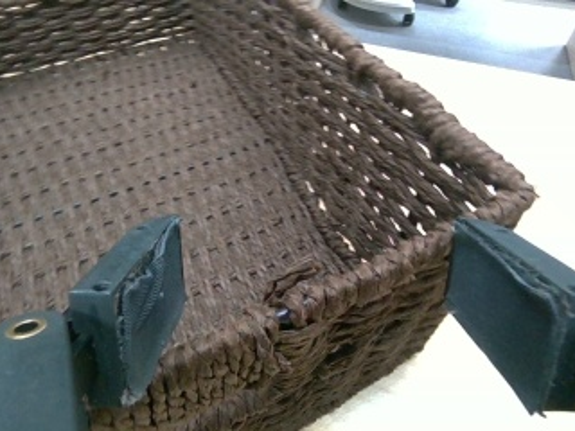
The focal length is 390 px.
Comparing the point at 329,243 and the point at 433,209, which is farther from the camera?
the point at 329,243

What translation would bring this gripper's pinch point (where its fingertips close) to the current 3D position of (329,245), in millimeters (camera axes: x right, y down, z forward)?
(19, 12, 134)

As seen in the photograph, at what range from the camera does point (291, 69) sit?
26.0cm

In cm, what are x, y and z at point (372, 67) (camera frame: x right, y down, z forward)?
(4.4, -7.7, 20.3)

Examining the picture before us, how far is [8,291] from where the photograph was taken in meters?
0.217

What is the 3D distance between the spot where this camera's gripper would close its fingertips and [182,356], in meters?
0.047

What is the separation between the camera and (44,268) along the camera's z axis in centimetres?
22.7

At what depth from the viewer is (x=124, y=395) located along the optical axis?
0.071 metres

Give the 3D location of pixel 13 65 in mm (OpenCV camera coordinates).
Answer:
(-236, -129, 330)

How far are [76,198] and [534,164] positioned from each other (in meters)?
0.339

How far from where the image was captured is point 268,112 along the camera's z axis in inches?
11.68

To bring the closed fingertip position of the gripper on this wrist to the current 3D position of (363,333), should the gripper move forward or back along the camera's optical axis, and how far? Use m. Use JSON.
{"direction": "forward", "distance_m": 0.036}

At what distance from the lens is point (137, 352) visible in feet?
0.241

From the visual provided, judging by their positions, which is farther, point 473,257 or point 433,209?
point 433,209

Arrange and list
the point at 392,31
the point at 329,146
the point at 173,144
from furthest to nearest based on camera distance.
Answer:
1. the point at 392,31
2. the point at 173,144
3. the point at 329,146

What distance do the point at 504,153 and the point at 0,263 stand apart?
362mm

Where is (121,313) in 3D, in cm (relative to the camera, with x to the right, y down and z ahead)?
(-2.9, 1.7, 6.8)

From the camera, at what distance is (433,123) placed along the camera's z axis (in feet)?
0.579

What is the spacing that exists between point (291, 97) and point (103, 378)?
229mm

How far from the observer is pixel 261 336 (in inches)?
4.13

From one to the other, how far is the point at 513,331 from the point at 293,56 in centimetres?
22.3

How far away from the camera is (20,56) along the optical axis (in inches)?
12.89

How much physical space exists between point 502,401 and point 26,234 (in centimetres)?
28.6

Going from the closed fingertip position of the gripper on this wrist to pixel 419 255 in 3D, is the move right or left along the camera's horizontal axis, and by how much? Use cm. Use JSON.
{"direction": "right", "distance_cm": 3.8}

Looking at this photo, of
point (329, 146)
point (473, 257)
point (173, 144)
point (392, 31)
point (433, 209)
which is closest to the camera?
point (473, 257)

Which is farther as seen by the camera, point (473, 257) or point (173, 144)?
point (173, 144)

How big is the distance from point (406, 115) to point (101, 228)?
194 millimetres
